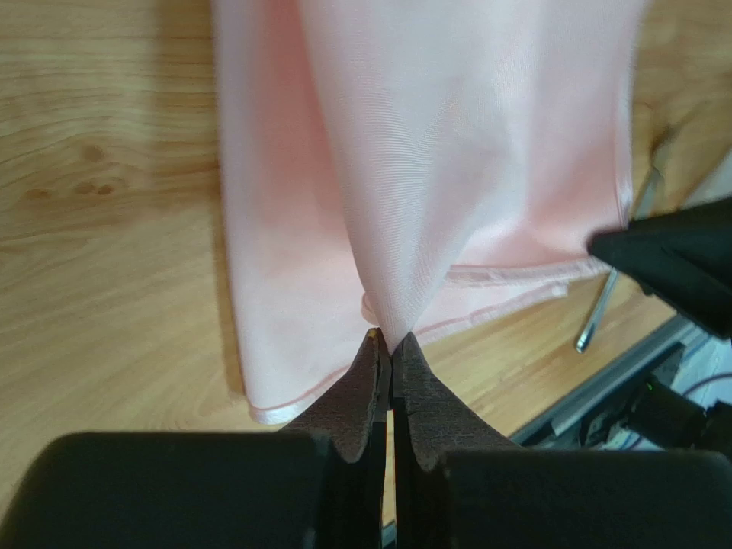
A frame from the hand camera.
1. how far apart the spot at <482, 431> and the cloth at pixel <415, 172>
119 mm
2. Which object lies further away from the lens, the cloth at pixel <415, 172> or the spot at <504, 232>?
The spot at <504, 232>
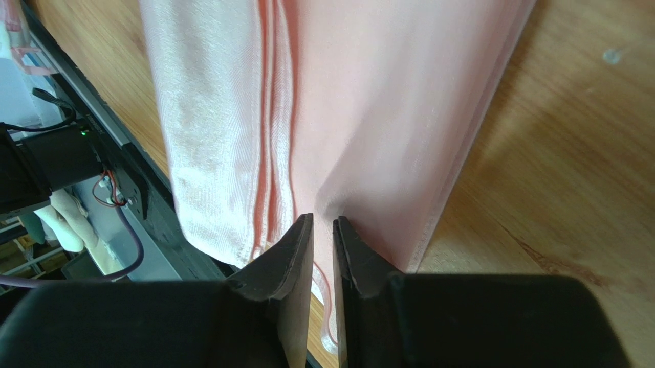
3. how far apart the napkin at pixel <362, 92> and the spot at <200, 165>
127 mm
4. Which object lies further away from the lens, the spot at <323, 155> or the spot at <392, 108>?
The spot at <323, 155>
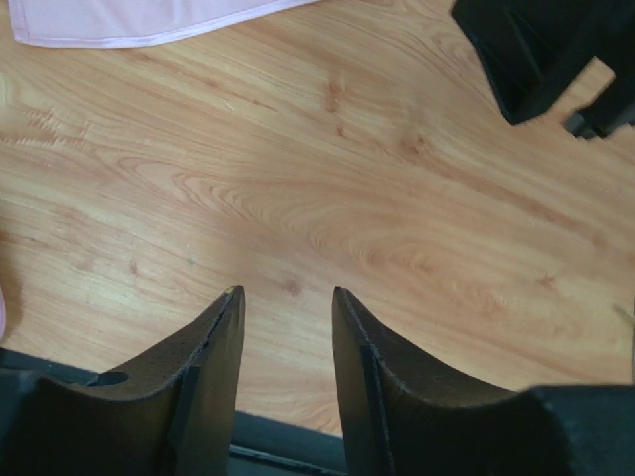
5. how far apart the spot at <190, 50> and the spot at <310, 112>
109 mm
6. Which object lies further away from the lens, the spot at <23, 406> or the spot at <310, 112>?
The spot at <310, 112>
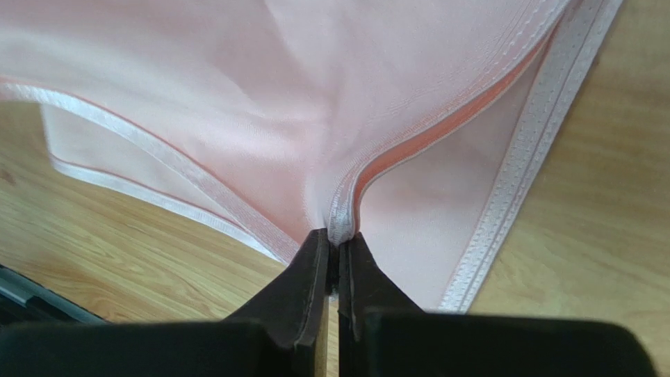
7. how far apart the spot at <32, 188> and the cloth at pixel <207, 65>
216 mm
8. Which object lies further away from the lens, the cloth at pixel <207, 65> or the spot at <178, 184>?
The spot at <178, 184>
